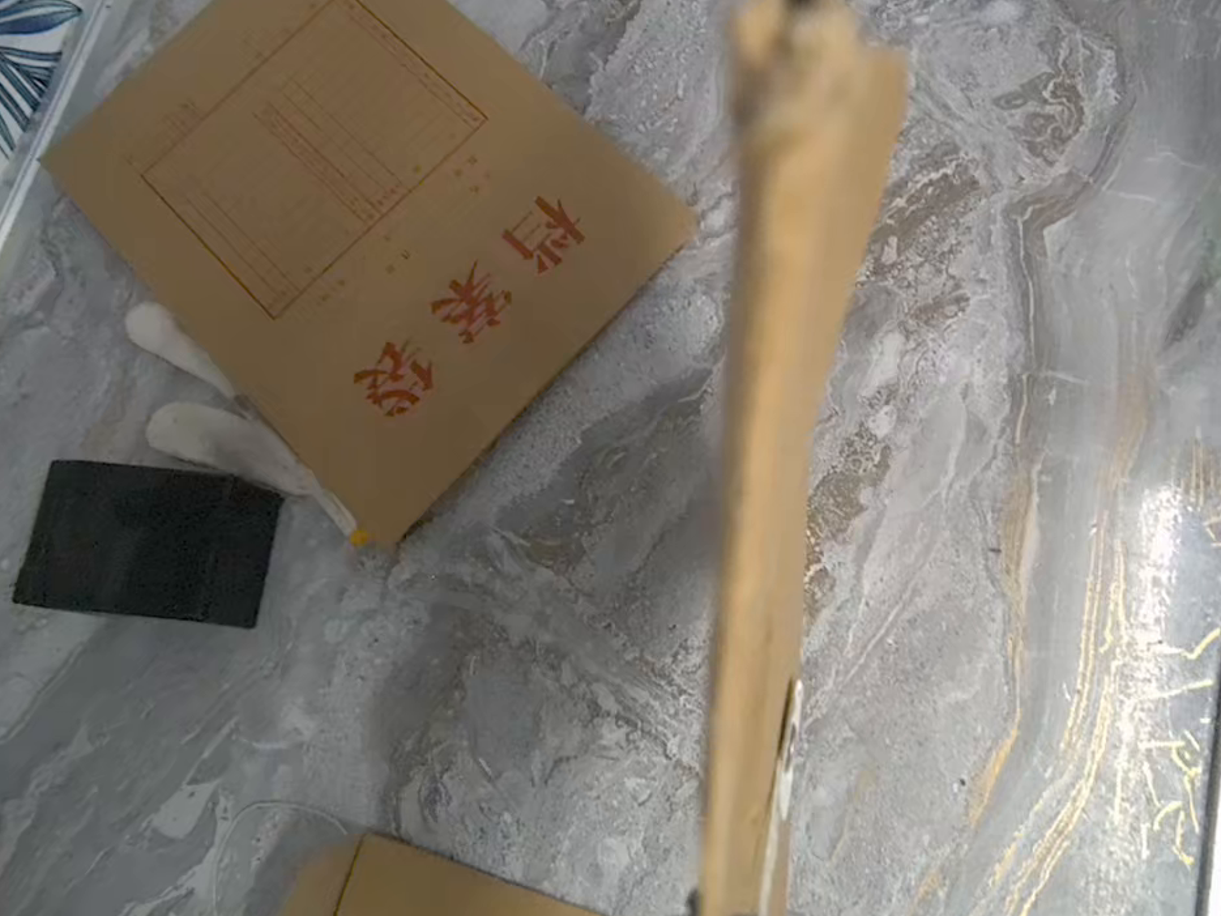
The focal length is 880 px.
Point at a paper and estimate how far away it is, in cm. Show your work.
Pixel: (388, 229)
Opposite edges: (212, 356), (522, 66)
Apparent span = √((522 - 212)² + (356 - 66)²) = 424 px
Real span ≈ 23.5 cm
Distance from the camera = focal length × real span / apparent span = 880 × 23.5 / 424 = 48.8 cm
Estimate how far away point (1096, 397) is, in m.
0.454
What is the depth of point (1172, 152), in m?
0.482
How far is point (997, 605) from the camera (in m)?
0.433
